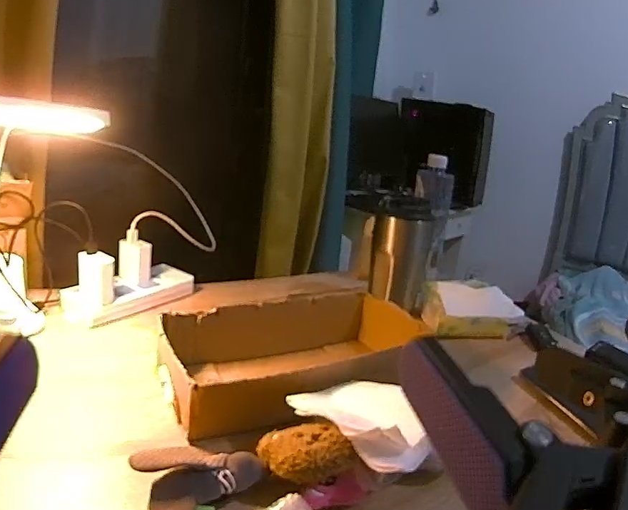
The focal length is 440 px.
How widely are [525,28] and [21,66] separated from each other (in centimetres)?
225.2

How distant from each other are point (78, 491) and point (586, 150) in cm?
231.1

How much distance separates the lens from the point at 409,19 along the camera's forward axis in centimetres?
210.3

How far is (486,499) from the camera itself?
0.075m

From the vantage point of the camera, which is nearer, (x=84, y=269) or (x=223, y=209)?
(x=84, y=269)

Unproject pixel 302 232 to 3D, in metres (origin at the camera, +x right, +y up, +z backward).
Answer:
(-0.032, 0.066, -1.268)

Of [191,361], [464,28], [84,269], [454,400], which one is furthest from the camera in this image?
[464,28]

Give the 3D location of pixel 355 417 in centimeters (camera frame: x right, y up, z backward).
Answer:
(3.4, -11.5, -29.8)

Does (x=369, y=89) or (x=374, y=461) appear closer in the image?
(x=374, y=461)

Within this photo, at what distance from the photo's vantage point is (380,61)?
7.187 ft

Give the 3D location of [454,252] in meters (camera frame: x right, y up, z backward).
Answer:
(0.683, 0.001, -2.047)

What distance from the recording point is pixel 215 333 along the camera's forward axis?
17.48 inches

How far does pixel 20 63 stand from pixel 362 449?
25.18 inches

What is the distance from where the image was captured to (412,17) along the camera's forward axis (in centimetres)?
209.7

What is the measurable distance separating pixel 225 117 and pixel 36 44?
2.519 ft

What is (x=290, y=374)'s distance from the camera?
0.349 metres

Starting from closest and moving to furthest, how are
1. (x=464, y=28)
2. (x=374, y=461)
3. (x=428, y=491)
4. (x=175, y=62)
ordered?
(x=374, y=461), (x=428, y=491), (x=175, y=62), (x=464, y=28)

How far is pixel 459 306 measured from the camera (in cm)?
58.1

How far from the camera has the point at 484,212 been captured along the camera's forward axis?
2.166 m

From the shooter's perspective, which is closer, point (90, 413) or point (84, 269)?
point (90, 413)

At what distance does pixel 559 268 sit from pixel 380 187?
1.065 m

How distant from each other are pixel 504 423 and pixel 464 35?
238.3cm

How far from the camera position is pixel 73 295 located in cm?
49.1
